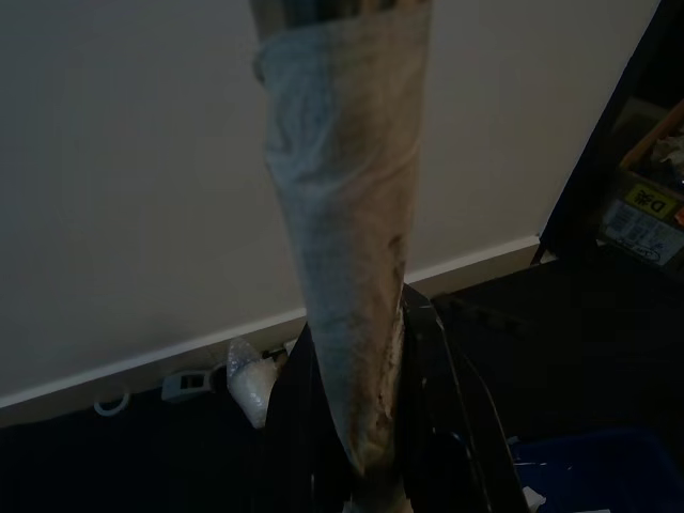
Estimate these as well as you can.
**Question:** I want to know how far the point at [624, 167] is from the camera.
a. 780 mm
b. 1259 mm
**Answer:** a. 780 mm

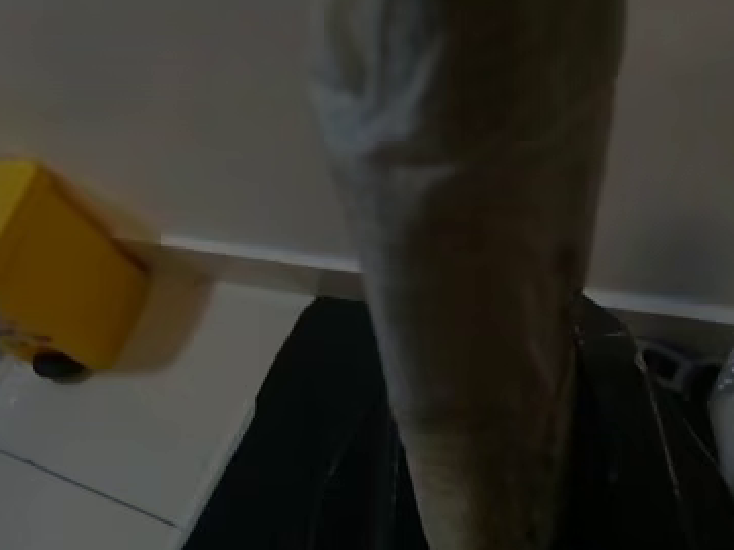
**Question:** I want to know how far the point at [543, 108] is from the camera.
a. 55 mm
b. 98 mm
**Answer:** a. 55 mm

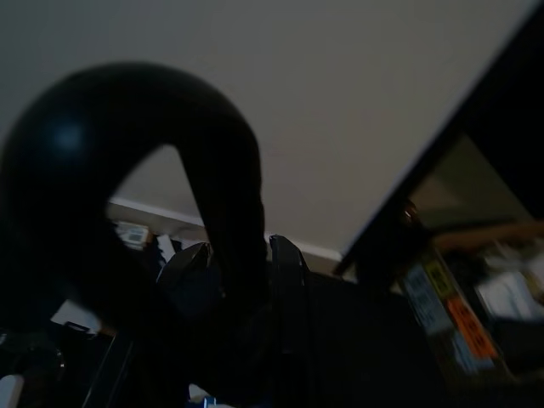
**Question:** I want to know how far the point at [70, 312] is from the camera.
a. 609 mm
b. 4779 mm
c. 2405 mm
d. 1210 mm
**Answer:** a. 609 mm

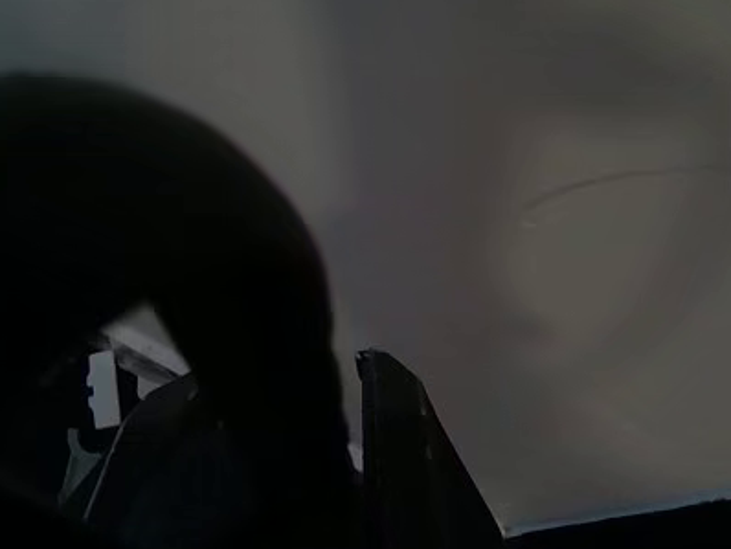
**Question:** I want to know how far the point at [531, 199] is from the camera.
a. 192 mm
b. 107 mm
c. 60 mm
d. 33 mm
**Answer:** a. 192 mm

